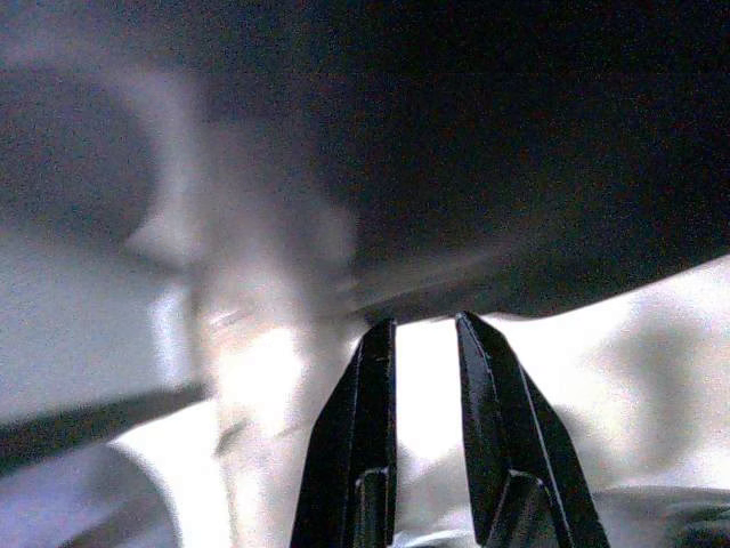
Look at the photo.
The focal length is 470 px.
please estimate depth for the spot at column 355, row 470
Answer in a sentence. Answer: The spot at column 355, row 470 sits 7.0 centimetres from the camera.
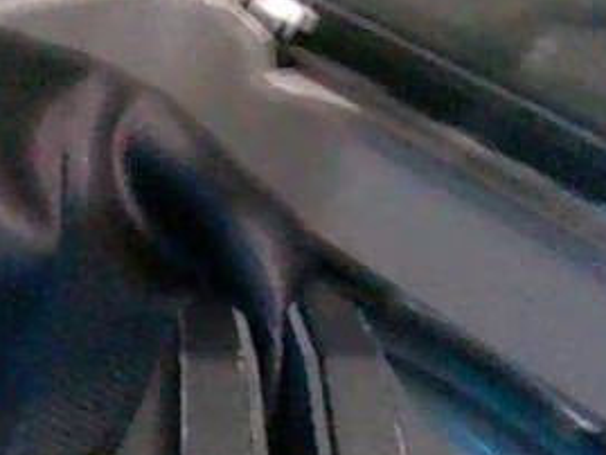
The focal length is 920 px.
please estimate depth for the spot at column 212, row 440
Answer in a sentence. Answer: The spot at column 212, row 440 sits 7.9 centimetres from the camera.
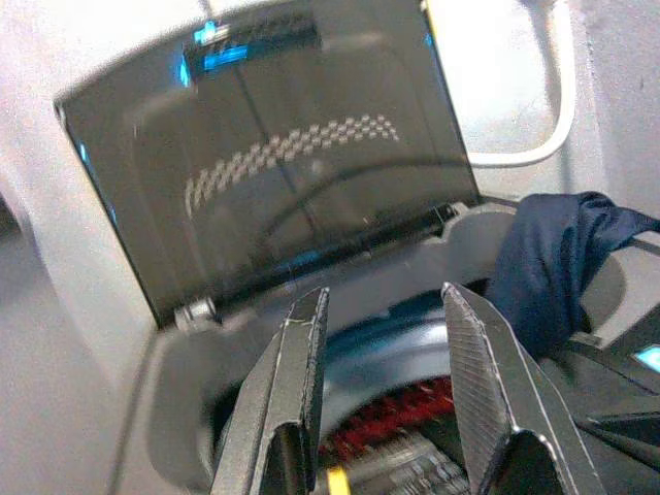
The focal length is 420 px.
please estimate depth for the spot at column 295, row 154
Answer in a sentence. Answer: The spot at column 295, row 154 sits 47.9 centimetres from the camera.
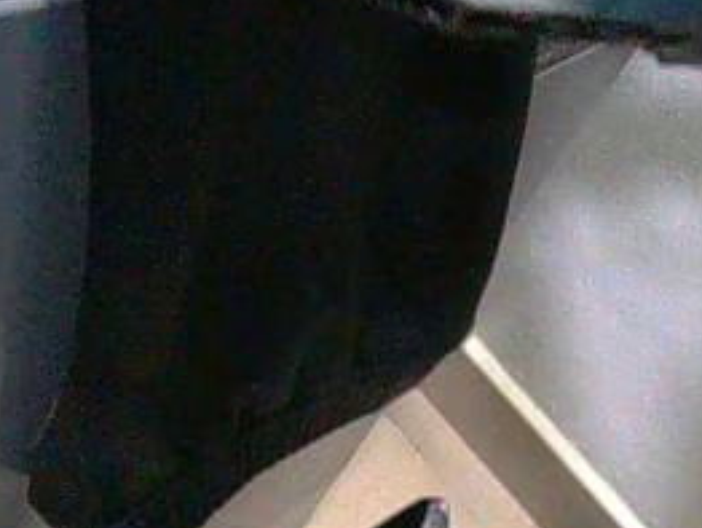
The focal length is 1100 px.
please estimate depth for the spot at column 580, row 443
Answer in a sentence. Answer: The spot at column 580, row 443 sits 82.7 centimetres from the camera.
